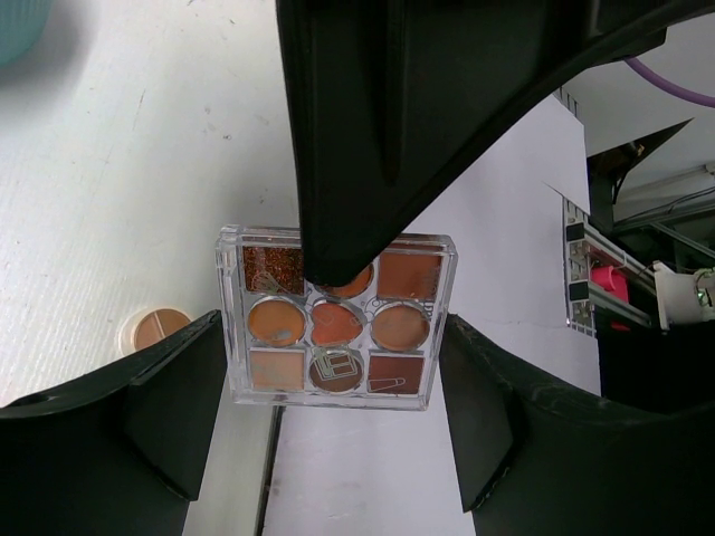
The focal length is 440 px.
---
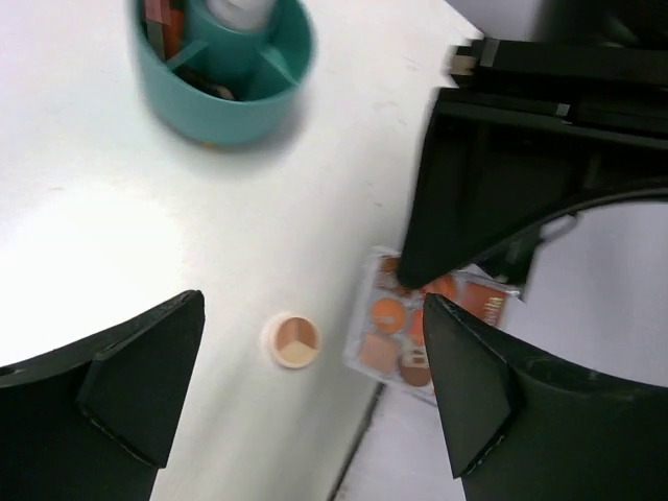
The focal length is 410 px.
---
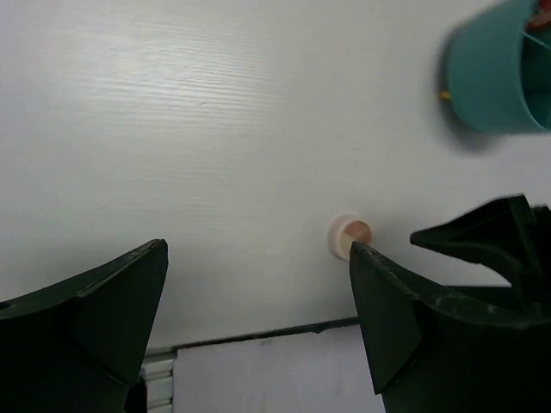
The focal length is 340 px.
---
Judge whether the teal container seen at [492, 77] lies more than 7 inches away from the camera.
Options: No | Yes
Yes
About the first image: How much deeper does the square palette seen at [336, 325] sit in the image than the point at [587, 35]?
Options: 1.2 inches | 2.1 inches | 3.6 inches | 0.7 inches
2.1 inches
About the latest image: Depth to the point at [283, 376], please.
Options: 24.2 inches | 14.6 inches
14.6 inches
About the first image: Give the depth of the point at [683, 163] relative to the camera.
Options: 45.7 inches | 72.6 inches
72.6 inches
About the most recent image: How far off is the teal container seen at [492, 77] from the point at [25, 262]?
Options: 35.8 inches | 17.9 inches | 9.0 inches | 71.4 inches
17.9 inches
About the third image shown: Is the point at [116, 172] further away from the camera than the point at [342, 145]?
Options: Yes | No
No
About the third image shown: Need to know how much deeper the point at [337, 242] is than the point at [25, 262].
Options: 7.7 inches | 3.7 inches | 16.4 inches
3.7 inches
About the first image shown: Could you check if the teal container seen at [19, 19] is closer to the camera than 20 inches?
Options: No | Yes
Yes
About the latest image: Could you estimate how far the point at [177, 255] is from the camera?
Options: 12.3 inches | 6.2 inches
12.3 inches
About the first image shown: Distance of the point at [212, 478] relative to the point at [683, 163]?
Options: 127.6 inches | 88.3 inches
88.3 inches
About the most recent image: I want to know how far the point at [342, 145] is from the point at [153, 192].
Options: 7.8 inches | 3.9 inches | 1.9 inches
7.8 inches
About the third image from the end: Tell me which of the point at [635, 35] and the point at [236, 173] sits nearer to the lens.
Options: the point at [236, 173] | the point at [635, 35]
the point at [635, 35]
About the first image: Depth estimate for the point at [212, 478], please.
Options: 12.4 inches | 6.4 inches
12.4 inches
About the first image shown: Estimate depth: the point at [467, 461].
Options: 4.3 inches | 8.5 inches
4.3 inches
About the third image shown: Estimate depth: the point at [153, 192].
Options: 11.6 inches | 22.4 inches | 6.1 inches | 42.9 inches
11.6 inches
